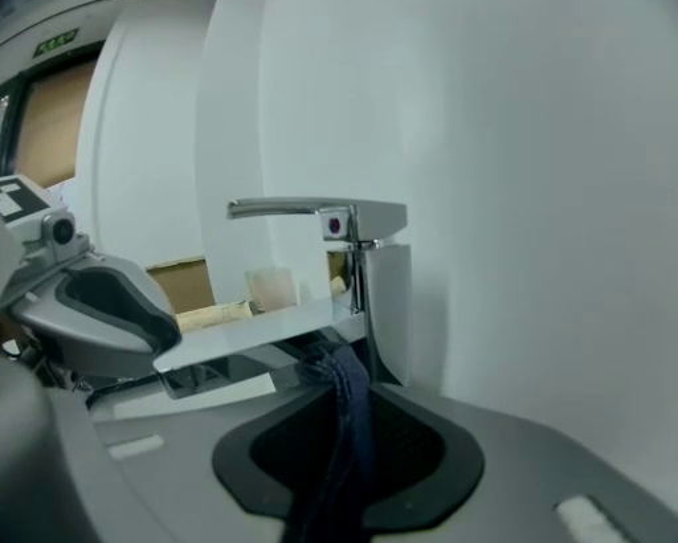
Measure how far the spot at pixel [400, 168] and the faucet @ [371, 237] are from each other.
Around 10.9 centimetres.
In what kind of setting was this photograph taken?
It was taken indoors, in a room with plain white walls.
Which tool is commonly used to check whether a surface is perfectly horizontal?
A spirit level
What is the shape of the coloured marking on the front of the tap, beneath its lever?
The marking is round.
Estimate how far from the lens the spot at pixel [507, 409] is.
Around 10.0 centimetres.
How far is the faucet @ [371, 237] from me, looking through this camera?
Around 9.4 centimetres.
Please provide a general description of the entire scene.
A shiny faucet with a flat lever stands in front of a plain white wall, seen past the grey and black parts of a gripper, with dark blue material near its base. On the left is another grey device with a dark recess and a round, lens-like part, and brown and pale items are visible in the background. A green sign appears near the upper left corner.
